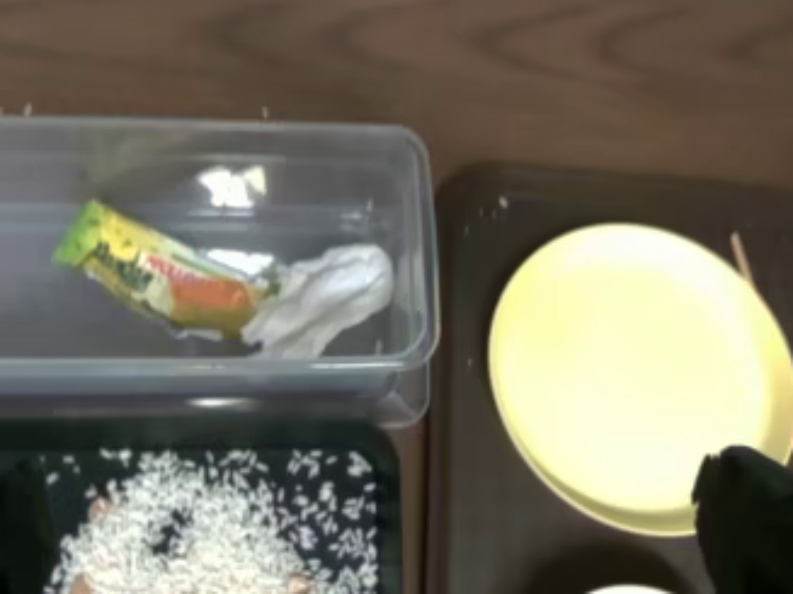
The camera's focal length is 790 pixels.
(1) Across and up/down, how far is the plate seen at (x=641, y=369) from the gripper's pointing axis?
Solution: right by 165mm / down by 223mm
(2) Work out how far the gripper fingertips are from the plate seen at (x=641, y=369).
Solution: 422mm
